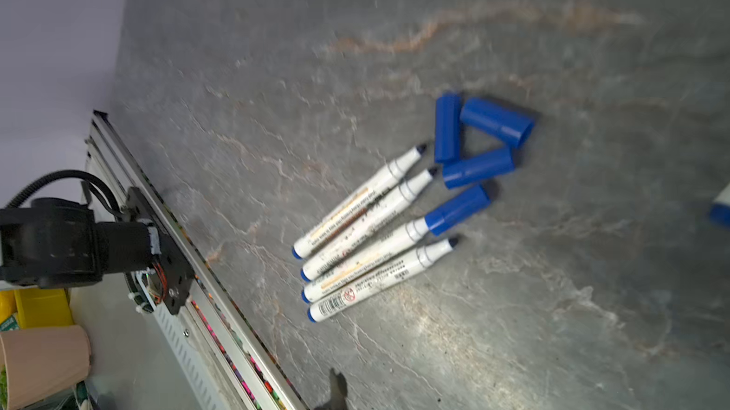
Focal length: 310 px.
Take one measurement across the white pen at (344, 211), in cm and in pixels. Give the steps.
True size ~ 12.2 cm
Edges: (293, 253), (426, 145)
Size in the image = sqrt((426 - 293)**2 + (253 - 145)**2) = 171 px
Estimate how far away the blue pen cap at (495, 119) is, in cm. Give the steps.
True size ~ 3.5 cm
Edges: (464, 104), (528, 136)
Size in the image = sqrt((528 - 464)**2 + (136 - 104)**2) = 72 px
Depth = focal length * true size / size in the image = 310 * 3.5 / 72 = 15.1 cm
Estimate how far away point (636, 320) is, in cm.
13.9
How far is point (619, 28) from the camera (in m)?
0.14
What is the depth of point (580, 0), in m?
0.15
